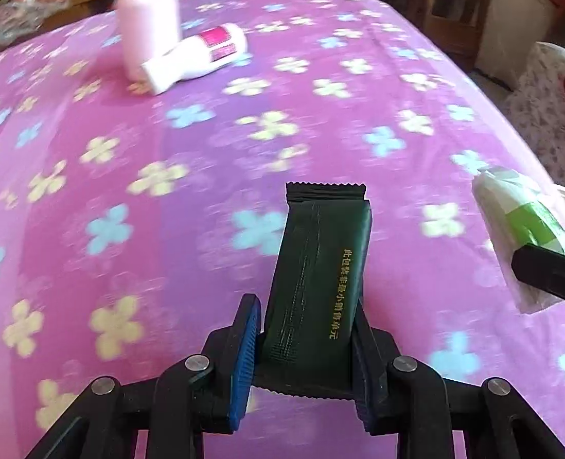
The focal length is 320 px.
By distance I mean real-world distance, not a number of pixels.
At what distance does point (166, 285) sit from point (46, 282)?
0.323 feet

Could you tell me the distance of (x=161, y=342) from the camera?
0.167 meters

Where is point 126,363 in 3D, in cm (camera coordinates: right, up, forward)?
(-9.2, -7.8, 15.8)

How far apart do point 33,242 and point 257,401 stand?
0.676 feet

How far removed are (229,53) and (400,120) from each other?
0.196 meters

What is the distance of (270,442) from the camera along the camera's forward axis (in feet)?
0.462

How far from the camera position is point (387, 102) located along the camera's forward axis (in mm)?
310

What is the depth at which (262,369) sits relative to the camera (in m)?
0.099

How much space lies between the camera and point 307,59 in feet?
1.154

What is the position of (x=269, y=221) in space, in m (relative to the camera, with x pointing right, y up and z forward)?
(-0.009, 0.006, 0.217)

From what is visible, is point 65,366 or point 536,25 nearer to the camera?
point 65,366

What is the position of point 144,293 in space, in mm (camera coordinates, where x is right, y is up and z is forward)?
(-87, -40, 183)

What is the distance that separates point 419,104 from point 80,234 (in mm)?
357

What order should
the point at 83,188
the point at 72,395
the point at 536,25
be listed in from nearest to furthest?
the point at 72,395 → the point at 83,188 → the point at 536,25

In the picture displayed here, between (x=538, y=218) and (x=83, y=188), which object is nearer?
(x=538, y=218)

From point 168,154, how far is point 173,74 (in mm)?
104

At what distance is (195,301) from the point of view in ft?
0.600

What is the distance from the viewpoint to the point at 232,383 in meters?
0.073

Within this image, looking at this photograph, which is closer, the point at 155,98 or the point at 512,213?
the point at 512,213

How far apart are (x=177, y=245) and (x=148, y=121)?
0.481ft

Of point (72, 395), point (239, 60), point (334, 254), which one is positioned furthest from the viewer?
point (239, 60)

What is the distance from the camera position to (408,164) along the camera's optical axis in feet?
0.844

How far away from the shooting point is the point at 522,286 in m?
0.121
